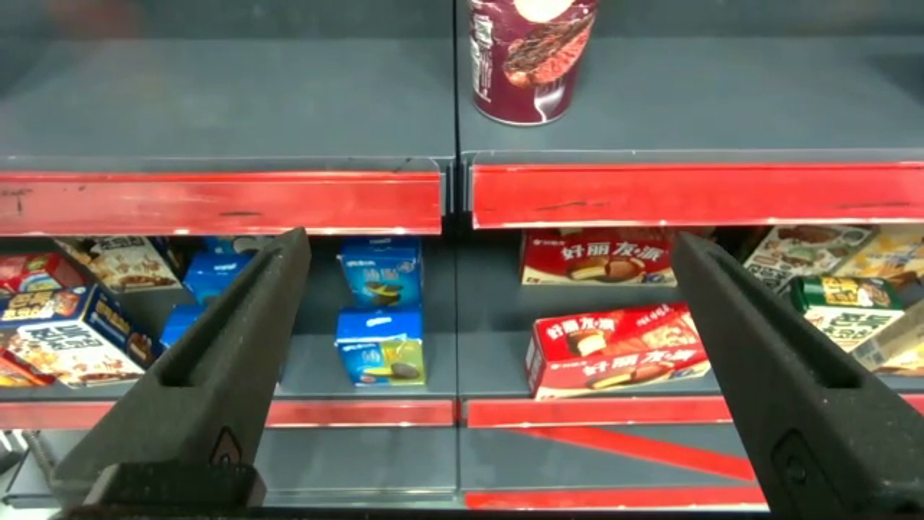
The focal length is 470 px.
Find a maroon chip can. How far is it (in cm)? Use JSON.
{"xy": [530, 33], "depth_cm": 30.3}
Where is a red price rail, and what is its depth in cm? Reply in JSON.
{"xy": [592, 188], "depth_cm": 33.3}
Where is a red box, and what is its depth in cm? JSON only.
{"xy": [624, 348], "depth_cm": 55.9}
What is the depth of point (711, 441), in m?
0.899
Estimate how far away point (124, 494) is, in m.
0.059
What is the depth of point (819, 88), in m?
0.375
